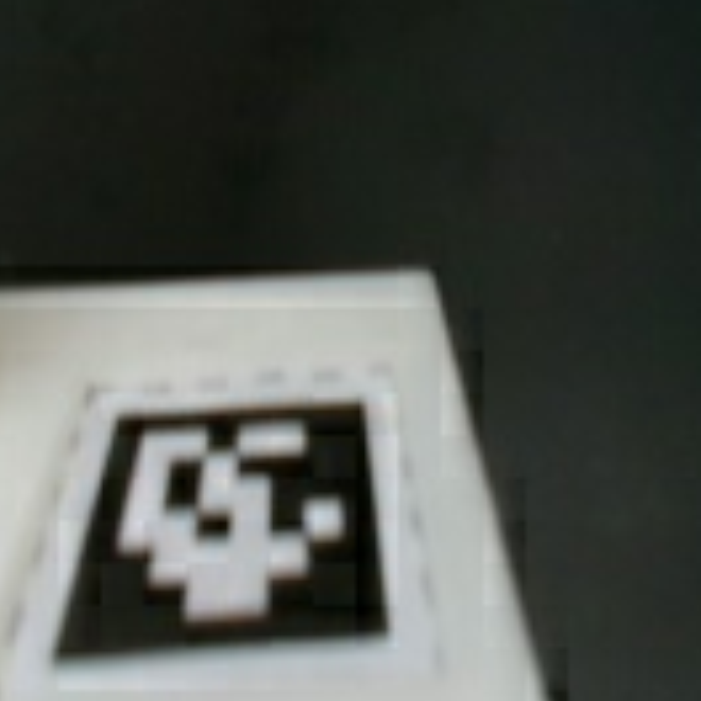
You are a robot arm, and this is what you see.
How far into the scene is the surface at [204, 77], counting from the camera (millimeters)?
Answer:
127 mm.
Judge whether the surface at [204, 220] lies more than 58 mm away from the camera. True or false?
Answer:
True.
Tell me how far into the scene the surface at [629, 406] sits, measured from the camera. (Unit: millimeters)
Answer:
141 mm.
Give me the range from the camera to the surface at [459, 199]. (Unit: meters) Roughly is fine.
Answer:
0.13 m.
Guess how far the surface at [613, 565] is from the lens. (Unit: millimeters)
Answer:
146 mm.
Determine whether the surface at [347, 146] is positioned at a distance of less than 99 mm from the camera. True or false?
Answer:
False.
